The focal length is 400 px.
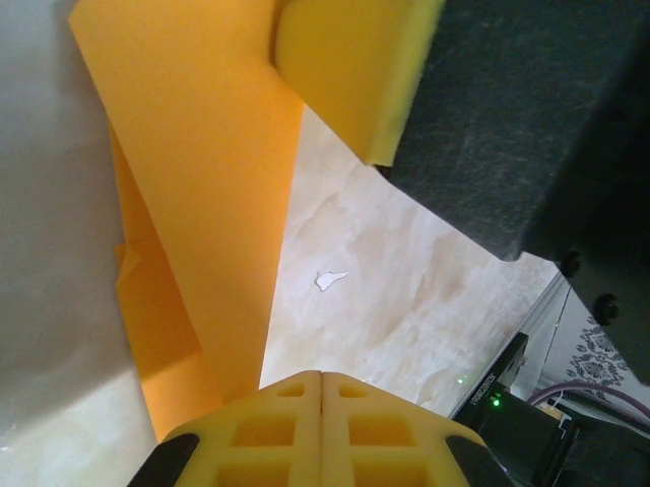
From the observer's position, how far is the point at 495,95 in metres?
0.066

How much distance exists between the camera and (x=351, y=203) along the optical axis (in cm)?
13.2

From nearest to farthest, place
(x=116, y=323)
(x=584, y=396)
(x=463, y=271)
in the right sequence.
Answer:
(x=116, y=323)
(x=463, y=271)
(x=584, y=396)

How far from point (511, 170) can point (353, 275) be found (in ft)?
0.271

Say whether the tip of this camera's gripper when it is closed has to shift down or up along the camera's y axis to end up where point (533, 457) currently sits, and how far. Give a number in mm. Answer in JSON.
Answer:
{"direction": "down", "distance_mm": 139}

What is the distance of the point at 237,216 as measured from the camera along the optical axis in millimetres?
96

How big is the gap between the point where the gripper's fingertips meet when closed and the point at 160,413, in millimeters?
42

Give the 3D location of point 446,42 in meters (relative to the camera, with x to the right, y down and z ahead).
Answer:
(0.021, -0.033, 0.064)

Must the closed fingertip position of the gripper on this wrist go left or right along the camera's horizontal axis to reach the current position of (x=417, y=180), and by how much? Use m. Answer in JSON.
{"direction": "right", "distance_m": 0.018}

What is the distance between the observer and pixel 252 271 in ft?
0.340

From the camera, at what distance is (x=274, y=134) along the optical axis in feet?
0.317

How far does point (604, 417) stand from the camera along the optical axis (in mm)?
589

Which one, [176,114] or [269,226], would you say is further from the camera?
[269,226]

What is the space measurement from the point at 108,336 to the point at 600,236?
0.108m

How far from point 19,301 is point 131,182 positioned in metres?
0.029

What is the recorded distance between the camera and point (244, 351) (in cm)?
10.7

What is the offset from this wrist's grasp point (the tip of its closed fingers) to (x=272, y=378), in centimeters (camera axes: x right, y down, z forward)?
(-1.6, 1.0, 4.0)

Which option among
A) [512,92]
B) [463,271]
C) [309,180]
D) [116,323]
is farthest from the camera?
[463,271]

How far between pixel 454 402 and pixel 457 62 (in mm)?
316

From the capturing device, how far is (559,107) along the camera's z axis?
2.58 inches

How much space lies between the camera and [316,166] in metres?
0.114

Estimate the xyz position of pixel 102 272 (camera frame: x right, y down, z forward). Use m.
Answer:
(-0.044, 0.005, 0.080)

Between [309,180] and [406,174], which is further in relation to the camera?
[309,180]

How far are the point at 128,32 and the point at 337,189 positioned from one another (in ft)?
0.233

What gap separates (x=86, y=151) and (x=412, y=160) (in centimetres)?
5.9

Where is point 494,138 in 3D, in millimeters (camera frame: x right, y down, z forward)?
(31, -19, 70)

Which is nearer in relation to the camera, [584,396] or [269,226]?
[269,226]
